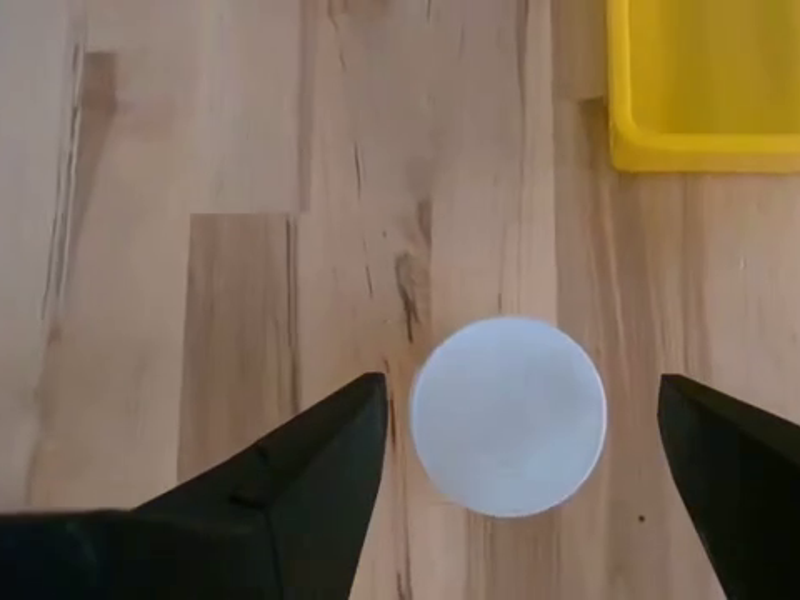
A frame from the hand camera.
Q1. In the left-right direction, how far is the yellow plastic basket @ 737,149 from the fingers (m)? Round it. Reply in plain English.
A1. Maybe 0.06 metres right.

Q2. For the gripper to line up with the white-capped orange plastic pill bottle @ 510,415, what vertical move in the gripper's frame is needed (m)? Round it. Reply in plain English.
A2. You need 0.01 metres down.

Q3. Where is the yellow plastic basket @ 737,149 vertically relative to where my hand is pointing, in the wrist camera image (m)? Round it. Reply in plain English.
A3. I'd say 0.04 metres up.

Q4. How far ahead, along the approach direction, is the yellow plastic basket @ 737,149 from the gripper fingers (m)? Round it. Reply in plain English.
A4. 0.05 metres ahead.

